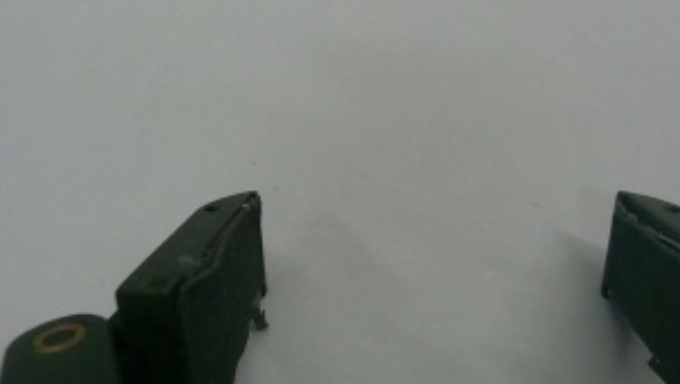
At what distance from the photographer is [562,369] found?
96 mm

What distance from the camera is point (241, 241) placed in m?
0.083

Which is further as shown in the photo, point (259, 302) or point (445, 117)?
point (445, 117)

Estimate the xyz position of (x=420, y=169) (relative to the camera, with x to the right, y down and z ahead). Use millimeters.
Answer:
(20, -6, 120)

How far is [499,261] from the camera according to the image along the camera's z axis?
107 mm

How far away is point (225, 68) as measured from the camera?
141 millimetres

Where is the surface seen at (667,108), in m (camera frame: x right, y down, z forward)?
(0.088, -0.023, 0.122)

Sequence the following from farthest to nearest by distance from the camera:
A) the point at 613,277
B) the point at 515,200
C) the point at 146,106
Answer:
the point at 146,106 > the point at 515,200 > the point at 613,277

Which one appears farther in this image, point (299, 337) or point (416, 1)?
point (416, 1)

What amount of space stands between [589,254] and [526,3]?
3.28 inches

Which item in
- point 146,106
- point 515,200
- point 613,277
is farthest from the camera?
point 146,106

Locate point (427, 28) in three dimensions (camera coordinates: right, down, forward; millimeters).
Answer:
(26, -49, 143)

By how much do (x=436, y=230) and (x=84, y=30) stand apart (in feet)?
0.395

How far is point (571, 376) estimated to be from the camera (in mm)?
95

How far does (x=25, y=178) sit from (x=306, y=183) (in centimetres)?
6.9

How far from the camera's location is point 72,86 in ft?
0.467

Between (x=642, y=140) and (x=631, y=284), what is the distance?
0.058 meters

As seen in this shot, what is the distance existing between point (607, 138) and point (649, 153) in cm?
1.1

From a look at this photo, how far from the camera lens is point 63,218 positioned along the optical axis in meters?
0.122

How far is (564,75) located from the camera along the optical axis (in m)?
0.131

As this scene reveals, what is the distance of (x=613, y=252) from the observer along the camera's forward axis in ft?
0.275

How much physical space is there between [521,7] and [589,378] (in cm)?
10.8

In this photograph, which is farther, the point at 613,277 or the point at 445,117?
the point at 445,117
